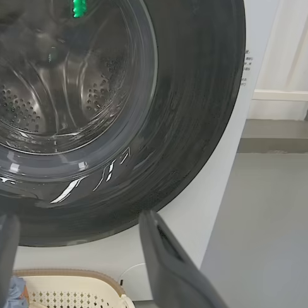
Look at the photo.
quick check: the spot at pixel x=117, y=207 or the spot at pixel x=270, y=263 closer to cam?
spot at pixel x=117, y=207
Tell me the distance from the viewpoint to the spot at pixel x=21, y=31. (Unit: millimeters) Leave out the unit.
378
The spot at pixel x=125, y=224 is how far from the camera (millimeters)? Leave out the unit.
453
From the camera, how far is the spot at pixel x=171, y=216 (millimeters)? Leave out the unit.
528
